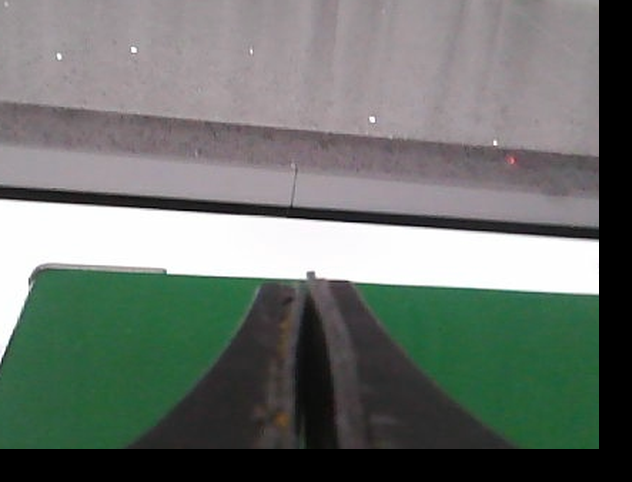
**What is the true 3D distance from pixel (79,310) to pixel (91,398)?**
About 0.066 m.

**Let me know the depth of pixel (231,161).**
About 0.610 m.

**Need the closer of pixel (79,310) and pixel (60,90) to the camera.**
Pixel (79,310).

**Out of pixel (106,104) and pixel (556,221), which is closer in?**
Pixel (106,104).

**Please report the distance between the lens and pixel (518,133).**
About 0.644 m.

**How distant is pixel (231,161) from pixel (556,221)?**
About 0.319 m.

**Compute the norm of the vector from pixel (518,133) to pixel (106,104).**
About 0.370 m.

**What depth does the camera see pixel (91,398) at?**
About 0.355 m.

